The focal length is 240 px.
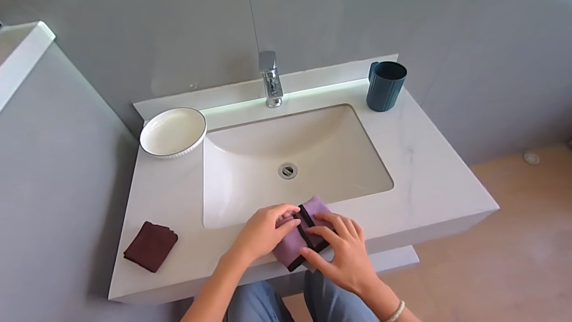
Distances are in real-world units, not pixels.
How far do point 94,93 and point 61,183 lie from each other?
0.874 feet

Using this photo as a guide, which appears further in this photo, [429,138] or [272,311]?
[272,311]

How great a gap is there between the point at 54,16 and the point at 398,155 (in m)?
0.84

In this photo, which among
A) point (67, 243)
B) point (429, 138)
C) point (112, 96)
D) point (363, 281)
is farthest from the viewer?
point (112, 96)

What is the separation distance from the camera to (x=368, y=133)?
653 millimetres

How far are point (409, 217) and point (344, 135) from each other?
0.30 m

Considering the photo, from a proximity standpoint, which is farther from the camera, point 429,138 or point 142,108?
point 142,108

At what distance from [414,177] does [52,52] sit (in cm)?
84.2

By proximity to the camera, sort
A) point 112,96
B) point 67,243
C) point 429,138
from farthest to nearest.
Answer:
point 112,96 → point 429,138 → point 67,243

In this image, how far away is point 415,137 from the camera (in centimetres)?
61.6

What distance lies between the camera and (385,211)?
0.53 metres

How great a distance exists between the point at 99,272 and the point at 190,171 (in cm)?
29.4

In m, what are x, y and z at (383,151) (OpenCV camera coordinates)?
(0.247, -0.025, 0.612)

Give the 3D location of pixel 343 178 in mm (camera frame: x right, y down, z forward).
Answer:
(162, 50, 679)

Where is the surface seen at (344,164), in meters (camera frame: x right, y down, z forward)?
(0.168, 0.010, 0.697)

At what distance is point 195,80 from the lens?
807 mm

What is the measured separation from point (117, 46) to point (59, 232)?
0.48 m

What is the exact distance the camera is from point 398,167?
578mm

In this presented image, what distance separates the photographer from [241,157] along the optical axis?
2.417ft

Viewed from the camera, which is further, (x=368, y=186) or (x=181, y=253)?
(x=368, y=186)

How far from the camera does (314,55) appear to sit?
733 millimetres

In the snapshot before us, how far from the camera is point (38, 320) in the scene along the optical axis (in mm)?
421

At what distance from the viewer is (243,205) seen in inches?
24.97
